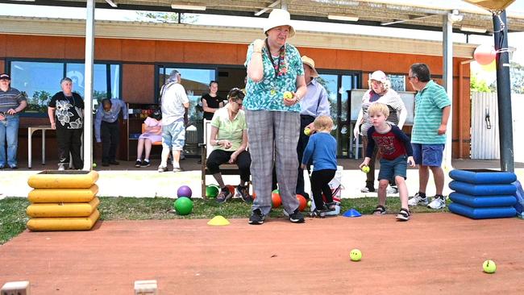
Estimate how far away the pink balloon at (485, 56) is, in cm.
667.6
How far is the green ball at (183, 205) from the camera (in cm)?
516.0
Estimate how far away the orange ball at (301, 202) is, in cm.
552.3
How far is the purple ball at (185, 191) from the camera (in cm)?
594.5
